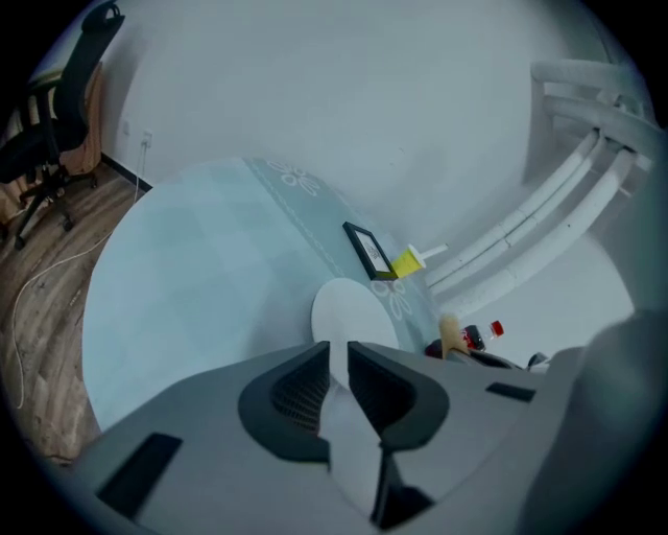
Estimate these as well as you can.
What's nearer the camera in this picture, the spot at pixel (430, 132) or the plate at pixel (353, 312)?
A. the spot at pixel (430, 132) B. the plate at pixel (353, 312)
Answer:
B. the plate at pixel (353, 312)
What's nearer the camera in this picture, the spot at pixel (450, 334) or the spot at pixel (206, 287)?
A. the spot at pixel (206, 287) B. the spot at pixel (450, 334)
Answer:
A. the spot at pixel (206, 287)
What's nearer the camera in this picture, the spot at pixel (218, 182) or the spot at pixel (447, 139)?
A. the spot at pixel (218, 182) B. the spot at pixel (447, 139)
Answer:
A. the spot at pixel (218, 182)
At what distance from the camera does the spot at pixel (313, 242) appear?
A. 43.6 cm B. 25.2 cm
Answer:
B. 25.2 cm
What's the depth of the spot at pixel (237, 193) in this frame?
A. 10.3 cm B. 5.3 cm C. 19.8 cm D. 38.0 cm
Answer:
C. 19.8 cm
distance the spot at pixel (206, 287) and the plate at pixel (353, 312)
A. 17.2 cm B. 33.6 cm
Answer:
A. 17.2 cm
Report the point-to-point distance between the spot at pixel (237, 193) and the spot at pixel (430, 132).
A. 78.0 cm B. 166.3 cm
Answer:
A. 78.0 cm
